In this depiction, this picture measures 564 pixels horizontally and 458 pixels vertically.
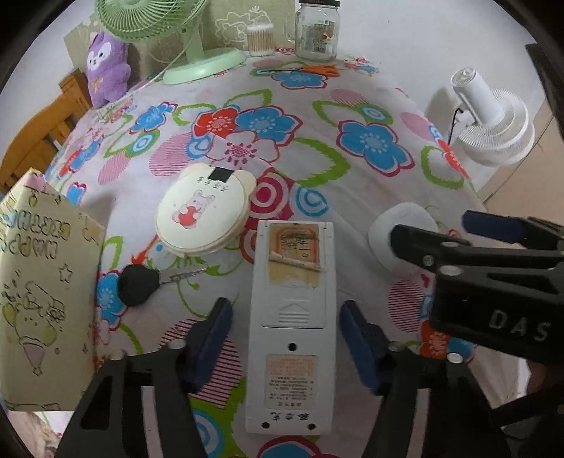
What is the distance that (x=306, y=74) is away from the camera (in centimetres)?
25.8

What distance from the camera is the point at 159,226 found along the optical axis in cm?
13.8

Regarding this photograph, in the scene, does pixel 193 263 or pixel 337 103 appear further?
pixel 337 103

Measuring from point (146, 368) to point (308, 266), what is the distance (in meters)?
0.091

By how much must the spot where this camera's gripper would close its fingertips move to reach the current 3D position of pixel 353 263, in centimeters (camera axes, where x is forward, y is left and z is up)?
(0.3, -4.5, 2.3)

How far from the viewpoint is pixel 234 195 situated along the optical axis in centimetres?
14.7

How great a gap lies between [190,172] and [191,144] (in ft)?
0.173

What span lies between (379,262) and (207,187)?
0.436 ft

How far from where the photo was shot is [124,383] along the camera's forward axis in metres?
0.048

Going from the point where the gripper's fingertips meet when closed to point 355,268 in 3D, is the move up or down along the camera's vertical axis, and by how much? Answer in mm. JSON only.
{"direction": "up", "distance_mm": 20}

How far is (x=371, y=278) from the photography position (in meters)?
0.130

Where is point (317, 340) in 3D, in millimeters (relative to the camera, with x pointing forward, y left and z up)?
(98, -16, -46)

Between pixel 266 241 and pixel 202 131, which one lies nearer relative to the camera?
pixel 266 241

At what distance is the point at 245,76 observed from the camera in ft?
0.848

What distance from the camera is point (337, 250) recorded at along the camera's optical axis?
13.8 cm

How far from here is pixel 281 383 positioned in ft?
0.292

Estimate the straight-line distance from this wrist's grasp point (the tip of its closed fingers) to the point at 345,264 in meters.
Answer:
0.046

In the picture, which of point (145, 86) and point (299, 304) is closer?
point (299, 304)

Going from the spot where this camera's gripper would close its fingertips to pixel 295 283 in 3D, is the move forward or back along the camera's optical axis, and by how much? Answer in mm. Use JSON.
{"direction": "back", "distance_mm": 22}

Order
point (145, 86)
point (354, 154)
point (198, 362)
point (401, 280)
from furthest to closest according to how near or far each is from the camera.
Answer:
1. point (145, 86)
2. point (354, 154)
3. point (401, 280)
4. point (198, 362)

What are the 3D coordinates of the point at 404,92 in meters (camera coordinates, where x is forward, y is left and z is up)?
(0.250, -0.198, 0.254)

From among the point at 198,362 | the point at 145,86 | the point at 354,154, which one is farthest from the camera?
the point at 145,86

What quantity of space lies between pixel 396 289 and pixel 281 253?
7.9 cm

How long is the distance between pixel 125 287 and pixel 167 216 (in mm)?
61

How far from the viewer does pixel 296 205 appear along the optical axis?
152 mm

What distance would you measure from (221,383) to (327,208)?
13.5 centimetres

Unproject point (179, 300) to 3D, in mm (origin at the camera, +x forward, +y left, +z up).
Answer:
(125, 67, -35)
